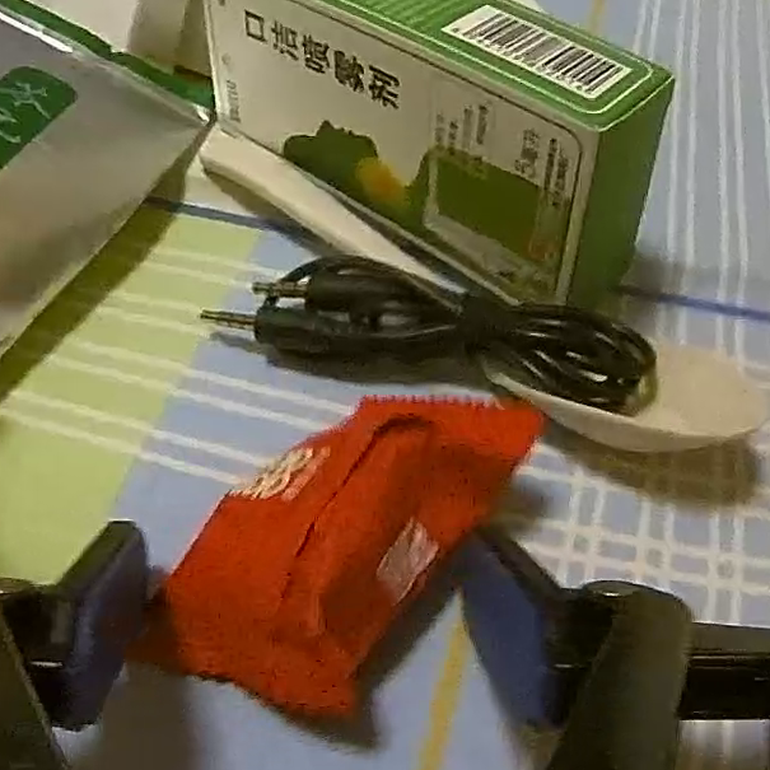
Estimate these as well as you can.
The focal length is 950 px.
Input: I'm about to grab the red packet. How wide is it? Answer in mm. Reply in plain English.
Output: The physical width of the red packet comes out to 32 millimetres.
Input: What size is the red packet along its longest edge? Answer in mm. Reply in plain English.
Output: End to end, the red packet spans about 58 millimetres.
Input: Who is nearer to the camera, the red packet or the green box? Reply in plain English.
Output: Of the red packet and the green box, the one in front from the camera's view is the red packet.
